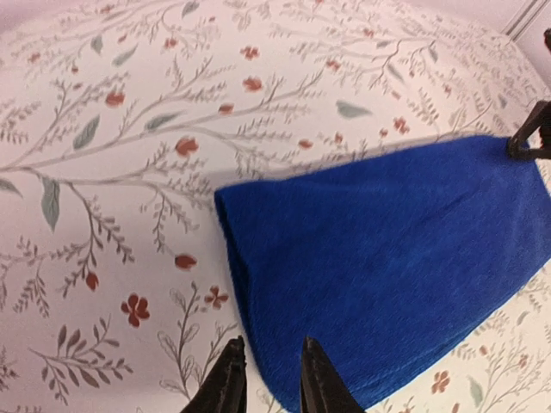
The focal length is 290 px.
- Using clock directions with 12 straight ahead, is the long royal-blue cloth towel near x=381, y=257 nearer 9 o'clock or 3 o'clock for someone behind the camera facing the same way?
[1] 9 o'clock
[2] 3 o'clock
- 2
- Seen through the front of a slide of this image, which side holds the floral table cover near x=140, y=105, left or right?
[1] left
[2] right
- 1
